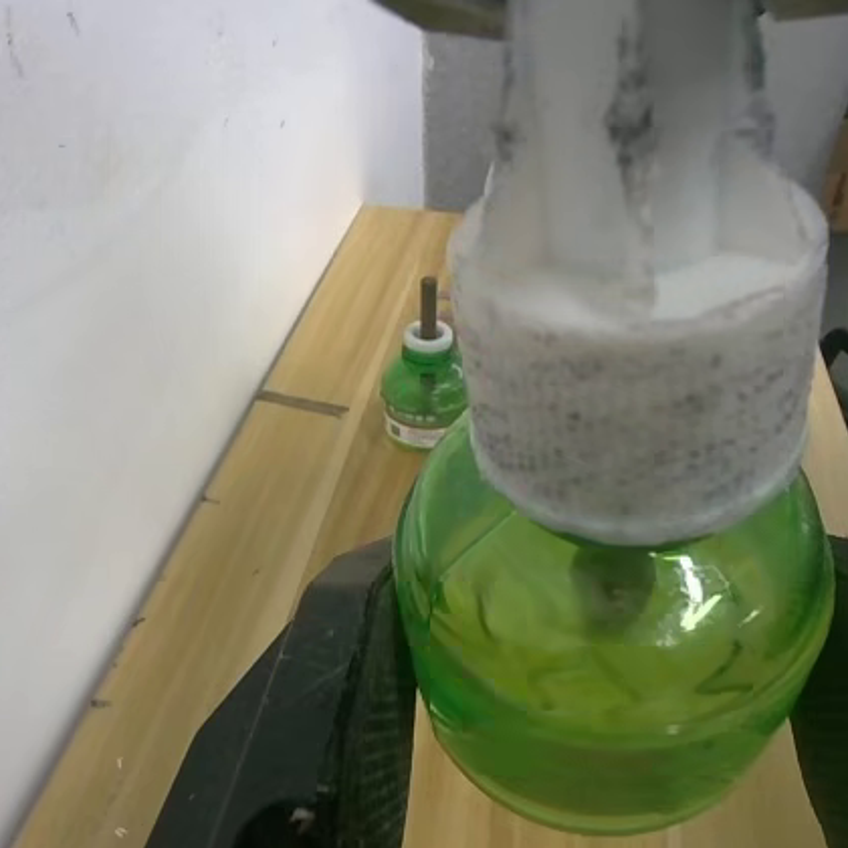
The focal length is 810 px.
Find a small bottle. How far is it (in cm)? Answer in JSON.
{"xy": [427, 398], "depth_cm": 35.9}
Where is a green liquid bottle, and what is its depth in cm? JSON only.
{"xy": [604, 685], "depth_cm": 6.7}
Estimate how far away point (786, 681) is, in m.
0.07
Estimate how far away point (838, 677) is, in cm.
7.5
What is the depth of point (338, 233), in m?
0.52
